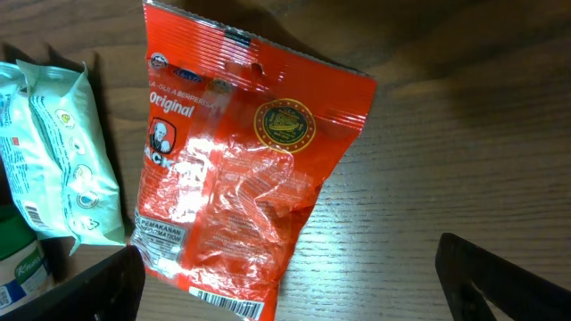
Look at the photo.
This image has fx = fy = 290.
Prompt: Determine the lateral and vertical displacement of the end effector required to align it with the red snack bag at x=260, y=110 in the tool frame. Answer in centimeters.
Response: left by 1.1, then up by 3.6

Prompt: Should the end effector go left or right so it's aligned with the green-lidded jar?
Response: left

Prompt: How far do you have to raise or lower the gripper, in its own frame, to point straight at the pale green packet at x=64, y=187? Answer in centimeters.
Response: down by 2.5

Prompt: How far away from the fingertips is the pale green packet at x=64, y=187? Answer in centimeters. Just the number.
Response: 17.3

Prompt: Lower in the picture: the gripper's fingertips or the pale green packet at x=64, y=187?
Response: the gripper's fingertips

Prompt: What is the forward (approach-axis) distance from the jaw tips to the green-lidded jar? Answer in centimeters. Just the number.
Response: 8.3

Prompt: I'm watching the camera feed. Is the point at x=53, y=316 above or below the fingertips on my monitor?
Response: below

